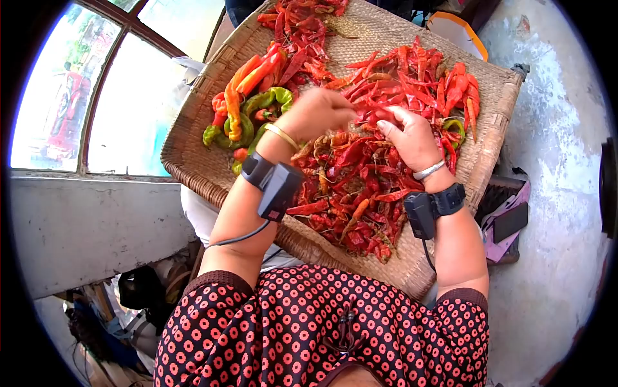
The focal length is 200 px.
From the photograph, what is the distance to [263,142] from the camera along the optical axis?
9.48 inches

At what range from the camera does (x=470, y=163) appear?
0.970 feet

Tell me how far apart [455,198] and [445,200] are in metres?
0.016

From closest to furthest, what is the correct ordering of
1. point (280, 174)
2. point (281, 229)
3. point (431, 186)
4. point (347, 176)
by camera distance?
point (280, 174)
point (431, 186)
point (281, 229)
point (347, 176)

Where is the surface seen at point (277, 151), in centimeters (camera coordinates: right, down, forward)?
(-4.5, -4.5, 23.9)

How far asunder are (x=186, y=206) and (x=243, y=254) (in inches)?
7.90

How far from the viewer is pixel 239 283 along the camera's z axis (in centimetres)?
20.8

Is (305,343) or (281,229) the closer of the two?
(305,343)

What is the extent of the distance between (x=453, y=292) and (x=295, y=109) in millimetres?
352

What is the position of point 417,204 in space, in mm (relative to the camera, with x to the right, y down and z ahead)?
(133, 21, 228)

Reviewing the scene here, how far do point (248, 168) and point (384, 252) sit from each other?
0.285m

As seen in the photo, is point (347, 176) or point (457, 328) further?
point (347, 176)

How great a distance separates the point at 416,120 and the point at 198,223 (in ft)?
1.422

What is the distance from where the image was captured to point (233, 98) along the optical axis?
317 millimetres

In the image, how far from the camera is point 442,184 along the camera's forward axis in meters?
0.222

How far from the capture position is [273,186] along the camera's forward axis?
220mm

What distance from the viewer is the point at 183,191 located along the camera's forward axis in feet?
1.171

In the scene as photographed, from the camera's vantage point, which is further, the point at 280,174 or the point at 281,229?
the point at 281,229

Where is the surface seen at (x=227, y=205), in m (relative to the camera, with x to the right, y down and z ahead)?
(-0.116, 0.023, 0.248)

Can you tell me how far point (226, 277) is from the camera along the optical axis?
0.203 meters

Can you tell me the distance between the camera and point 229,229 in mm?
242

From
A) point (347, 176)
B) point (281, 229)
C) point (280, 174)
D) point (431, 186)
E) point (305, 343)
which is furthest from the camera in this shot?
point (347, 176)

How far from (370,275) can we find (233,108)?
40.5cm
